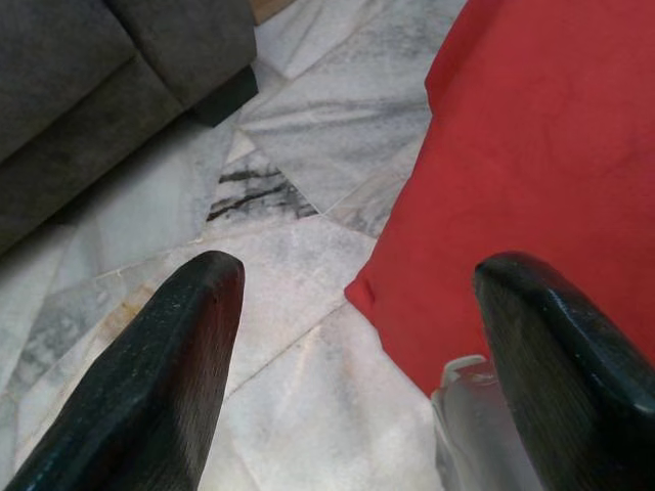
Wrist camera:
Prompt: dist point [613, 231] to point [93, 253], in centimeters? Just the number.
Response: 80.0

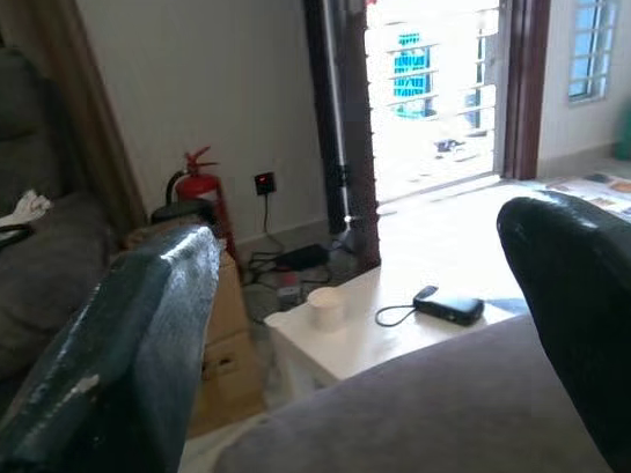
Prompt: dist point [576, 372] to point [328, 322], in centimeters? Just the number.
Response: 79.0

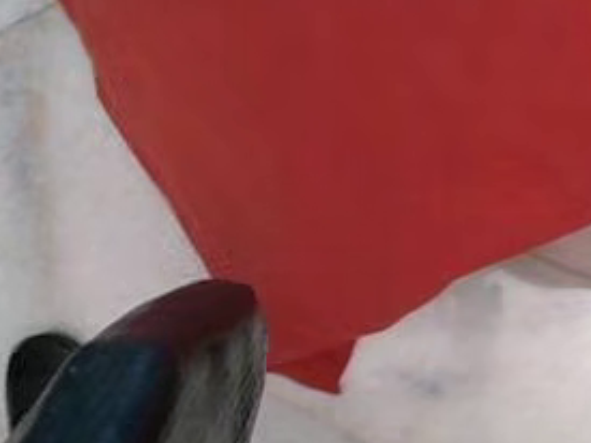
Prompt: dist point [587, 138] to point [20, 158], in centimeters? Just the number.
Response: 54.4

